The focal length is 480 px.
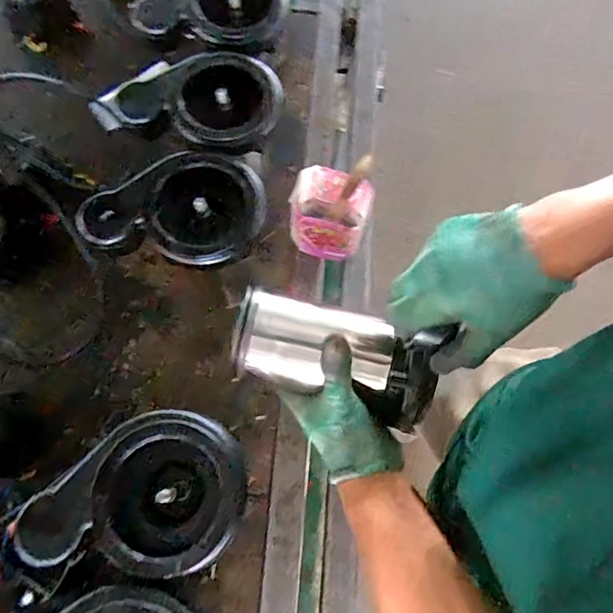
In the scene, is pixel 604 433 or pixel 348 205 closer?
pixel 604 433

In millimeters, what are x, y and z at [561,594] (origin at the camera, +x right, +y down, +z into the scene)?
(149, 168, 287)

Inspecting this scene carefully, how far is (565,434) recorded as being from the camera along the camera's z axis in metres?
0.307

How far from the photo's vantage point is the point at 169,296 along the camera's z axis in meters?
0.607

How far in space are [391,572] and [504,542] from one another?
0.090 m

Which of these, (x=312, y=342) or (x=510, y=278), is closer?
(x=510, y=278)

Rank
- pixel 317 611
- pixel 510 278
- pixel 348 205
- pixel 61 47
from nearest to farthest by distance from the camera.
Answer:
pixel 510 278, pixel 317 611, pixel 348 205, pixel 61 47

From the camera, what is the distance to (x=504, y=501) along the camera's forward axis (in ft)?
1.142

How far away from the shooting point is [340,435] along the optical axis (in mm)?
422

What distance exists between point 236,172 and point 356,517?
1.076ft

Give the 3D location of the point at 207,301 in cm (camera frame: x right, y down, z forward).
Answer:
(-12.4, -0.7, 60.1)

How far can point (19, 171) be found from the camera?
0.581m

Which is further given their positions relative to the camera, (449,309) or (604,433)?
(449,309)

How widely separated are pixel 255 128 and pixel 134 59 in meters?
0.402

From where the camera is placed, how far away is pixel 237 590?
521mm

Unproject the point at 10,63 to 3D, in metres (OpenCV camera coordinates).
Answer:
(-0.441, -0.363, 0.703)

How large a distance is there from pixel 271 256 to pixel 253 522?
1.037 ft

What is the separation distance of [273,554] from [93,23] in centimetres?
77.5

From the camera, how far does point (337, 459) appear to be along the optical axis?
419 mm

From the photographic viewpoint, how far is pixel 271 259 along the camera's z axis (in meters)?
0.627

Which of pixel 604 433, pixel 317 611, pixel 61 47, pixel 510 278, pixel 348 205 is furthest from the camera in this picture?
pixel 61 47

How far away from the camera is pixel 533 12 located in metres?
1.424

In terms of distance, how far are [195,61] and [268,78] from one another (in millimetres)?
76
